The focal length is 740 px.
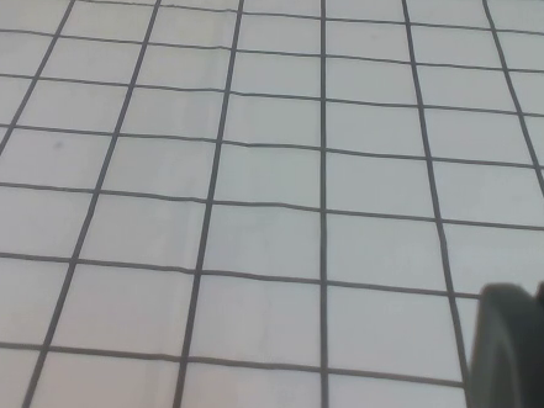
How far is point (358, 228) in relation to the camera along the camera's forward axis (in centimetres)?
30.7

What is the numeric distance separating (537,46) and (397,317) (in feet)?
0.712

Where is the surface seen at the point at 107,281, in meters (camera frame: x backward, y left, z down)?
(-0.278, 0.061, 0.029)

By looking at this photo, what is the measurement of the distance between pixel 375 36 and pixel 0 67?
0.659 ft

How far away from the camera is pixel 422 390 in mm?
253

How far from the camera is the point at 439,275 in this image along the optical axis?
29.1 centimetres

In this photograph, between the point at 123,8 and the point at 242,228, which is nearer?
the point at 242,228

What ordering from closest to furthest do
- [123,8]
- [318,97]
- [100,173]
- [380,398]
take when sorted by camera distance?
[380,398] < [100,173] < [318,97] < [123,8]

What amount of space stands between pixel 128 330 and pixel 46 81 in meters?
0.161

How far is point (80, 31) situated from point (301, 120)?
138 millimetres

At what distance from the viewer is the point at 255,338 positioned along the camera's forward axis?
264 millimetres

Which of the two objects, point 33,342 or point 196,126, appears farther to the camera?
point 196,126

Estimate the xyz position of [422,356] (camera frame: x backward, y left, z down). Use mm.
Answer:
(-263, -52, 53)

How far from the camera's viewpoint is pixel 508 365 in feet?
0.332

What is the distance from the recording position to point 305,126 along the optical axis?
35.4cm

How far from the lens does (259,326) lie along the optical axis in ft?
0.878

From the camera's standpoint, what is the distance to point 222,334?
0.264 m

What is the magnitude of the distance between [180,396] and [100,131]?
14.6 centimetres

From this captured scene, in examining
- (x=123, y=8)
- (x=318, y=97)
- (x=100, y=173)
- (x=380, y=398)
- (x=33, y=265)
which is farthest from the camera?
(x=123, y=8)

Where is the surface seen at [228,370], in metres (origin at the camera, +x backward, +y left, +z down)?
(-0.253, 0.015, 0.057)

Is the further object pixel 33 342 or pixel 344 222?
pixel 344 222

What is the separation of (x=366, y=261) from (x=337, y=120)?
91 millimetres

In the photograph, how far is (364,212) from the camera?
1.029 feet
